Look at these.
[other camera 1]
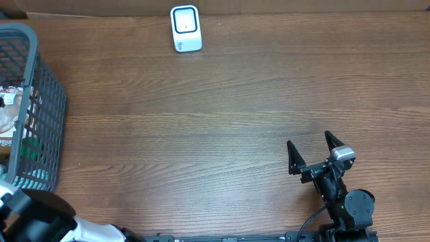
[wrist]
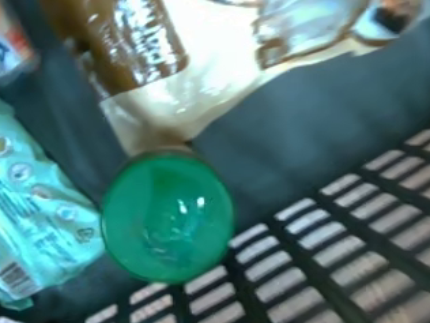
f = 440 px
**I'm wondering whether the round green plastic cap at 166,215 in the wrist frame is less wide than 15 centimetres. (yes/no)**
yes

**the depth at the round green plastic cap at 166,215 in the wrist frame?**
21.8 centimetres

